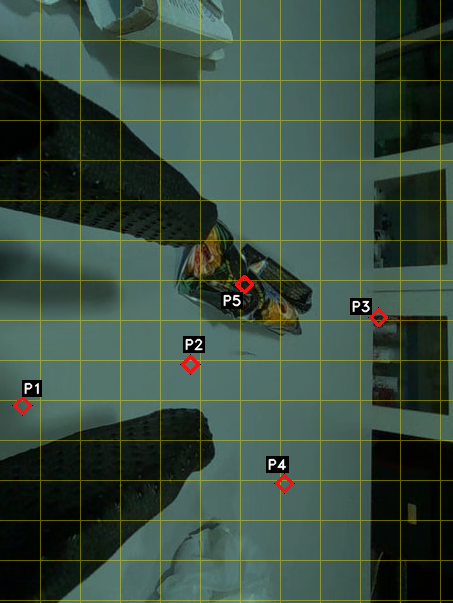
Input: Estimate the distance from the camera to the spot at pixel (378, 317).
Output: 40.0 in
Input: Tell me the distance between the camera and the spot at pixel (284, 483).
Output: 11.9 in
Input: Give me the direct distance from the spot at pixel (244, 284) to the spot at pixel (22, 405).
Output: 4.8 in
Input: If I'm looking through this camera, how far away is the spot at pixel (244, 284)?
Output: 8.2 in
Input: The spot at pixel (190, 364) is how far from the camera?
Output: 7.8 in
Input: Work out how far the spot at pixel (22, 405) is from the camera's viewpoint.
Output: 4.7 in
